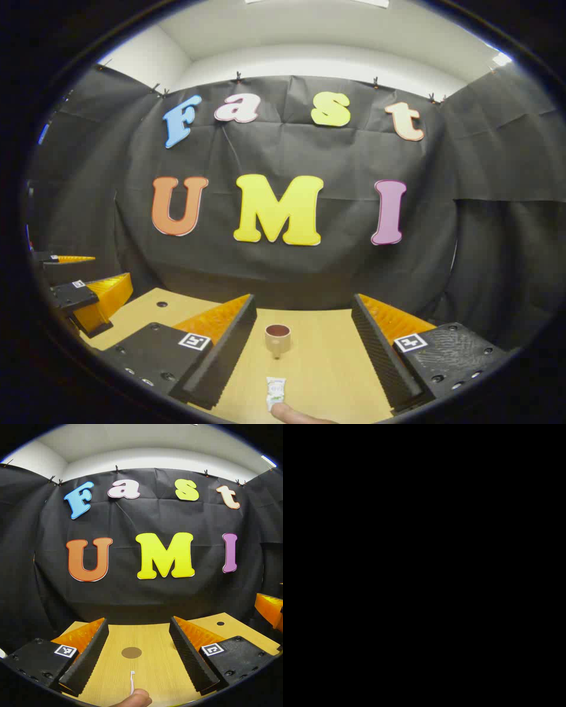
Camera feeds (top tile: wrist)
Estimate how far from the lens point (270, 113) is. Use cm.

70.2cm

What is the distance between the camera and point (236, 131), in cm?

71.0cm

how far away is point (236, 131) from point (299, 134)
Use cm.

26.8cm

